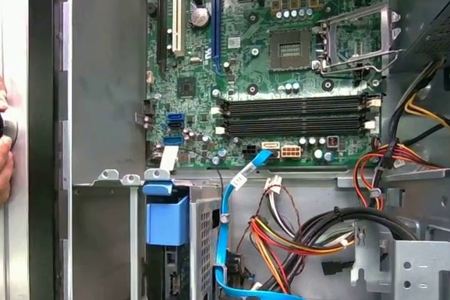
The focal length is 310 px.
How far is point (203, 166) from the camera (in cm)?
33.8
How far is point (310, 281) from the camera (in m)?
0.328
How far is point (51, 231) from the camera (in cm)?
19.4
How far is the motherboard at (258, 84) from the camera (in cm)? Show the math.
Actual size ~ 24.6 cm
Endpoints: (147, 84), (382, 84)
Size in pixels = 382 - 147 = 235 px
Depth = focal length * actual size / size in pixels = 310 * 24.6 / 235 = 32.5 cm
